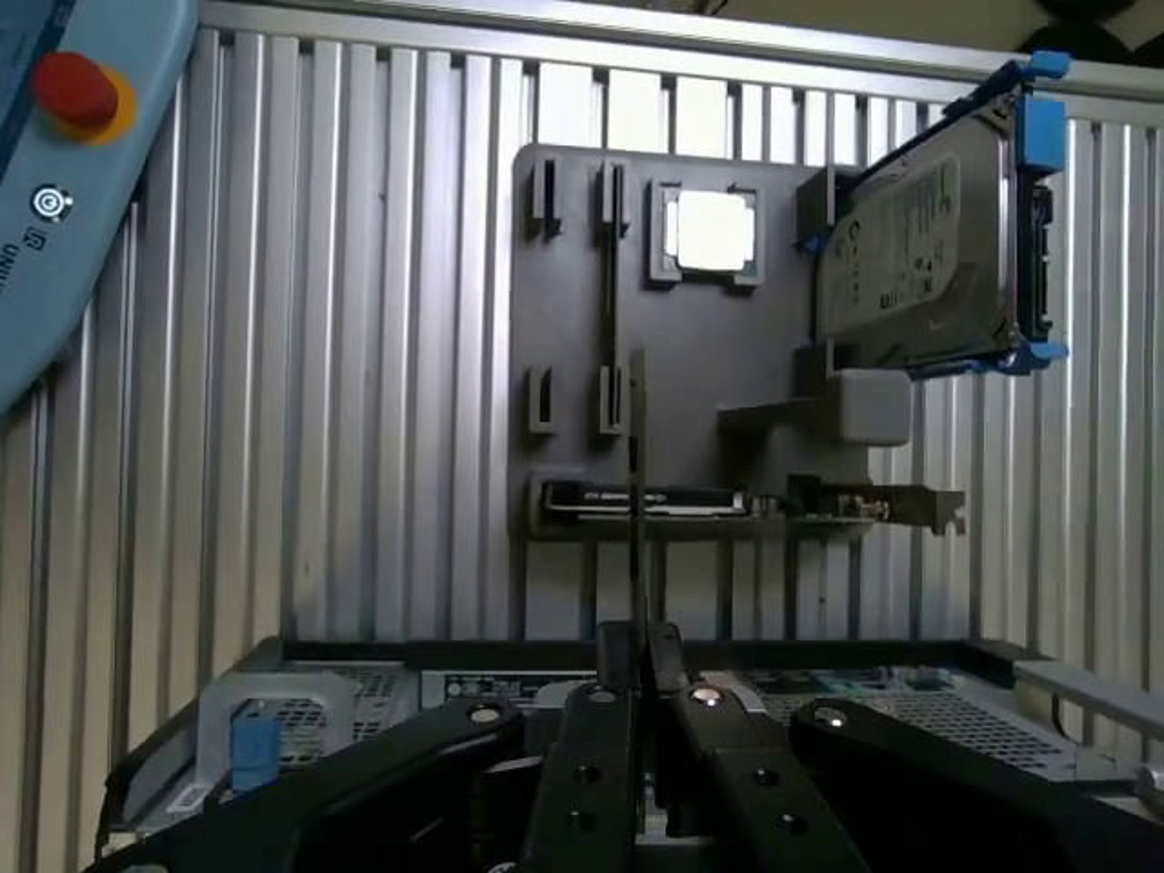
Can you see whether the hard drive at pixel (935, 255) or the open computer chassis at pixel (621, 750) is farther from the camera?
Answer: The hard drive
